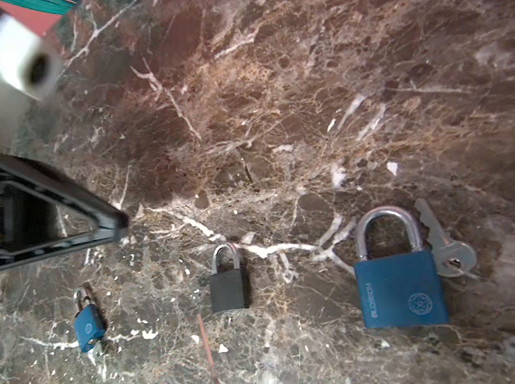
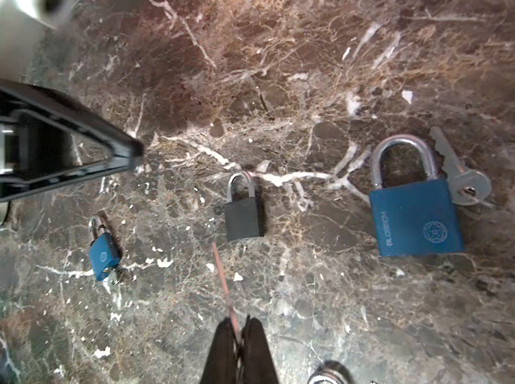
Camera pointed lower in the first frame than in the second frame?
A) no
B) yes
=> A)
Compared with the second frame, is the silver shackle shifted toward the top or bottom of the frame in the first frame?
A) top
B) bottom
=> B)
